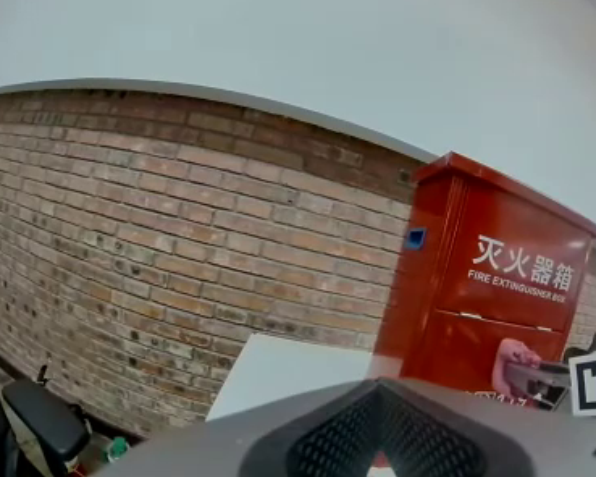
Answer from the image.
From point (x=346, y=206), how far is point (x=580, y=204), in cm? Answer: From point (x=346, y=206) to point (x=580, y=204) it is 100.5 cm.
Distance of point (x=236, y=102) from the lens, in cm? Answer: Point (x=236, y=102) sits 71.7 cm from the camera.
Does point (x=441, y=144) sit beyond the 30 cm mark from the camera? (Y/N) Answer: Y
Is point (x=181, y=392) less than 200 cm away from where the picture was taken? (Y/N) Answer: Y
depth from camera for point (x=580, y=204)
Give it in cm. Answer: Point (x=580, y=204) is at a depth of 57.3 cm.
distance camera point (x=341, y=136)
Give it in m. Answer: Point (x=341, y=136) lies at roughly 0.768 m from the camera.
